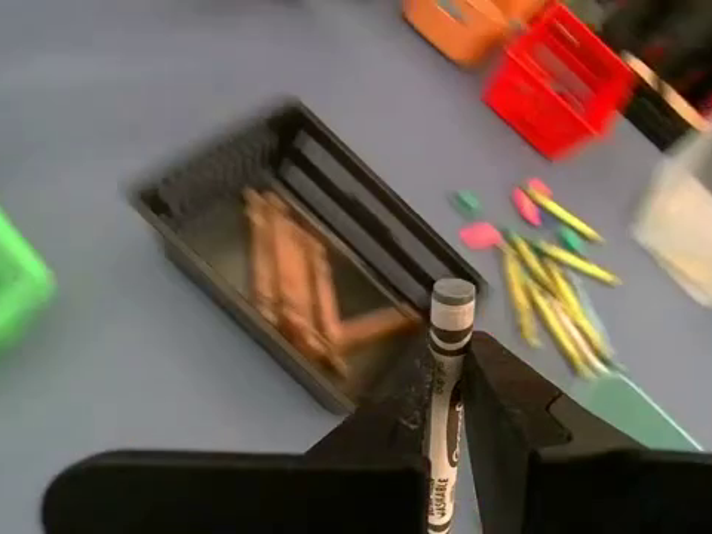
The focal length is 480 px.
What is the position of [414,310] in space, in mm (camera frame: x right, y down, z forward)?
(37, 27, 296)

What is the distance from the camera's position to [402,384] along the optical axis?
77 millimetres

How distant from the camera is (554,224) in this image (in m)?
0.402

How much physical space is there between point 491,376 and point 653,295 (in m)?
0.419

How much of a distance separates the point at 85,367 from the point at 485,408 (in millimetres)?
209

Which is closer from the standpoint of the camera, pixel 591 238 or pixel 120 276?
pixel 120 276

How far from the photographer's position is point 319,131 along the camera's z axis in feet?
0.883

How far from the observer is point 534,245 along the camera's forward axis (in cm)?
37.8

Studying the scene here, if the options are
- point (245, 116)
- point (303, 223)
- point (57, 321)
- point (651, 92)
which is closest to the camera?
point (57, 321)

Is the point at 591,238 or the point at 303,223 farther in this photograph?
the point at 591,238

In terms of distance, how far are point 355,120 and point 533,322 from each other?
0.199 meters

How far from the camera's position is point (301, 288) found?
27.2 centimetres

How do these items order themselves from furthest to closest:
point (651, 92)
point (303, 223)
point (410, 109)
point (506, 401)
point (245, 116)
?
point (651, 92), point (410, 109), point (245, 116), point (303, 223), point (506, 401)

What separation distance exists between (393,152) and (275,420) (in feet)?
0.706

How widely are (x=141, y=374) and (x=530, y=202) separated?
312 mm

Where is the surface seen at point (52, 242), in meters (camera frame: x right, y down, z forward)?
(-0.147, -0.012, 0.241)

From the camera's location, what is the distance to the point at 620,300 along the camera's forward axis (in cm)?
39.6

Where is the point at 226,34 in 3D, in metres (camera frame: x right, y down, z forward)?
(-0.092, -0.165, 0.347)

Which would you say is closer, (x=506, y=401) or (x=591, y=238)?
(x=506, y=401)

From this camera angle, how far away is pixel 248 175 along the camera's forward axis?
0.921 ft

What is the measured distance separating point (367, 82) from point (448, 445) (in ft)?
1.140

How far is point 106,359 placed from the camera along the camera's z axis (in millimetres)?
227

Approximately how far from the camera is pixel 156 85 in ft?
1.001
